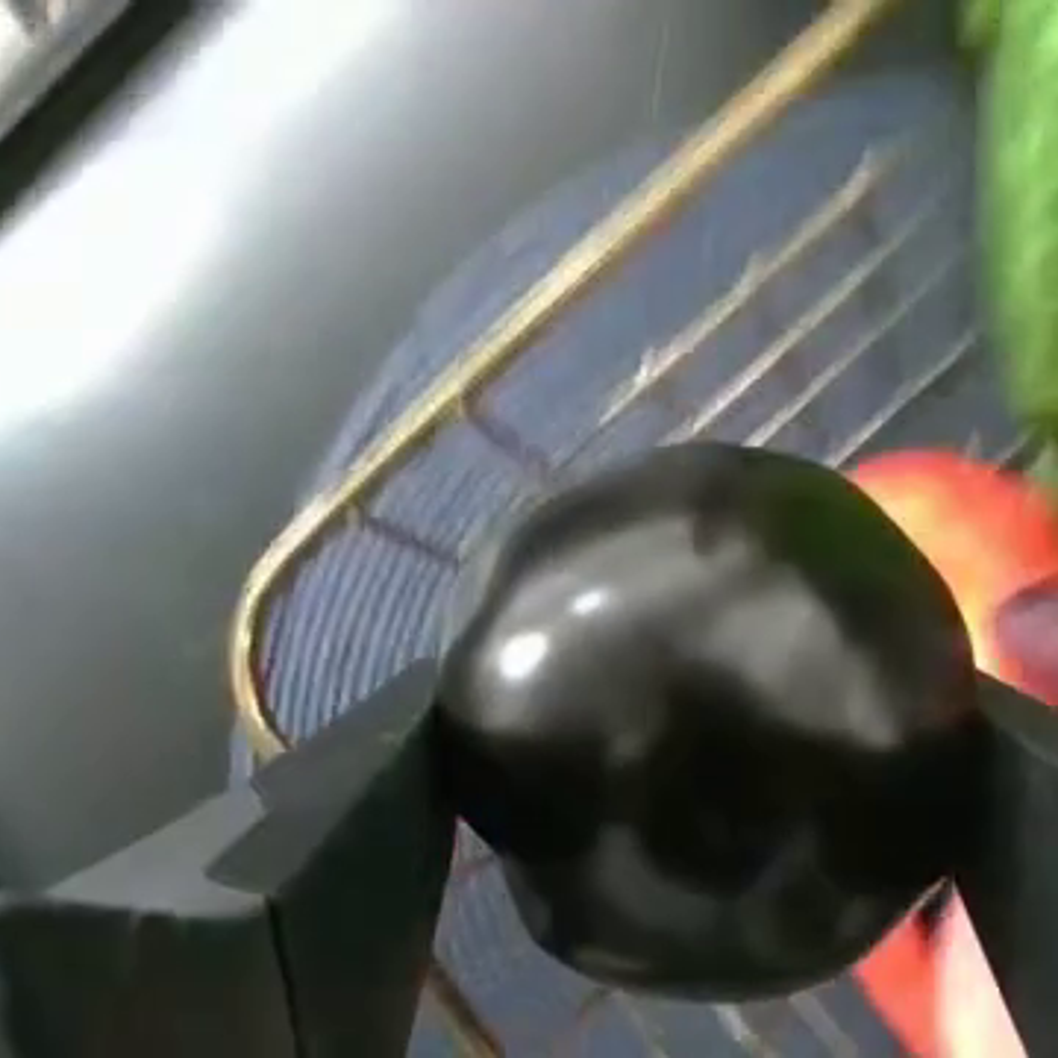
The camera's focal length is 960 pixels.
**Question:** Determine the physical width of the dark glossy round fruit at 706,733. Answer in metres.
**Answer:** Approximately 0.048 m

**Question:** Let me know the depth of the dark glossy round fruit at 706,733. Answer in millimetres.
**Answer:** Approximately 79 mm

